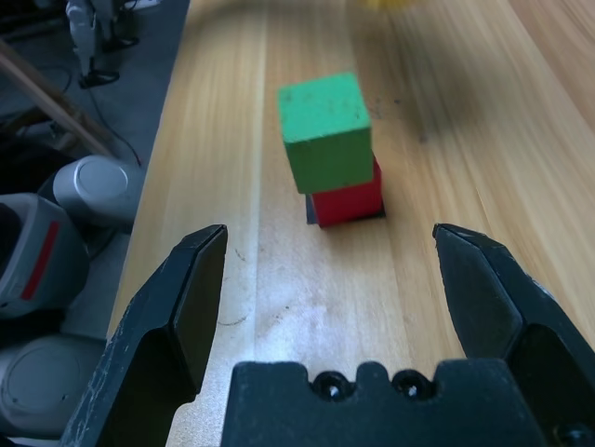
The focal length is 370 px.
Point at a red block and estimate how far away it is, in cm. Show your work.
Position in the image: (360, 200)
Opposite edges: (317, 219), (380, 183)
Span in pixels = sqrt((380 - 317)^2 + (219 - 183)^2) = 73 px
True span ≈ 4.3 cm
Distance = focal length * true span / span in pixels = 370 * 4.3 / 73 = 21.8 cm
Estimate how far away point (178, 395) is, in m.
0.088
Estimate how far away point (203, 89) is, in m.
0.323
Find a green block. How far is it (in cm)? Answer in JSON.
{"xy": [325, 120], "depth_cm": 17.1}
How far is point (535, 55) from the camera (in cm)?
27.6
